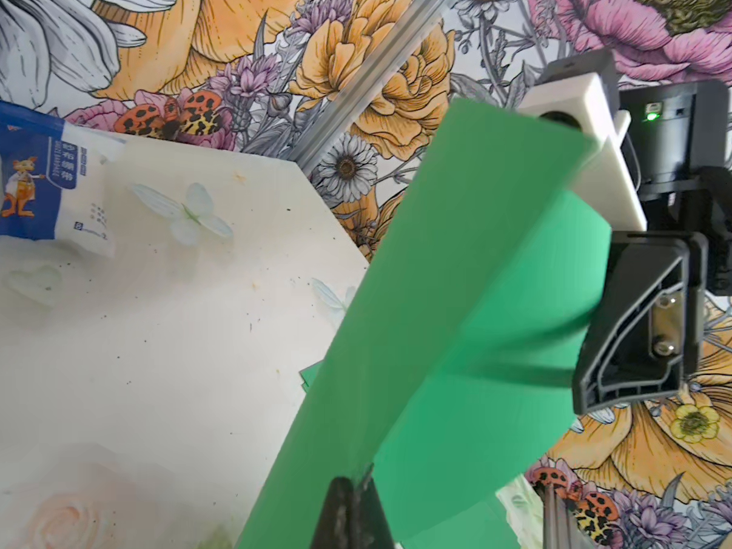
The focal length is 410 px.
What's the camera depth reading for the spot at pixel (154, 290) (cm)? about 35.8 centimeters
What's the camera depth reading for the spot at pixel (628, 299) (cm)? about 16.9 centimeters
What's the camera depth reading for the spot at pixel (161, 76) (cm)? about 45.0 centimeters
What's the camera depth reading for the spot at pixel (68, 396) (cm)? about 25.8 centimeters
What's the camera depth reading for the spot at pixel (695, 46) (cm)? about 57.4 centimeters
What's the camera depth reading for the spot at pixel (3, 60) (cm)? about 32.9 centimeters
